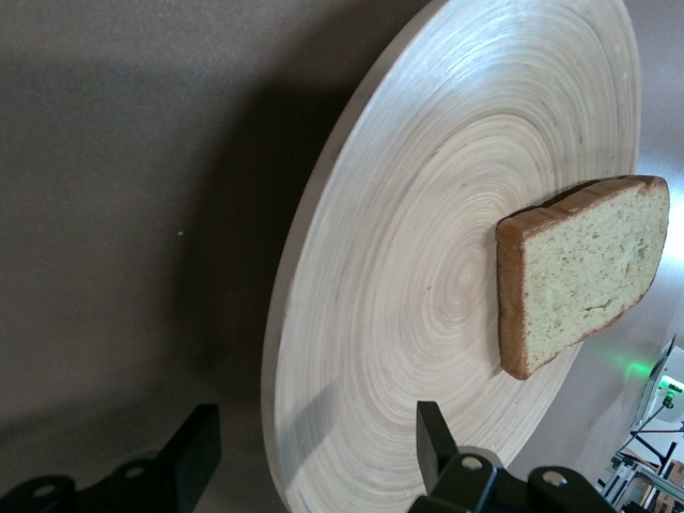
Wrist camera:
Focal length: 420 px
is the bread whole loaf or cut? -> cut, a slice
Range to the bread seen at <583, 268>? In metres, please. Number only. -> 0.267
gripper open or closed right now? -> The gripper is open.
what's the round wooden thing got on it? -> a slice of bread
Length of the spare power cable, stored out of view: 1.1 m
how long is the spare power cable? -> 1.1 m
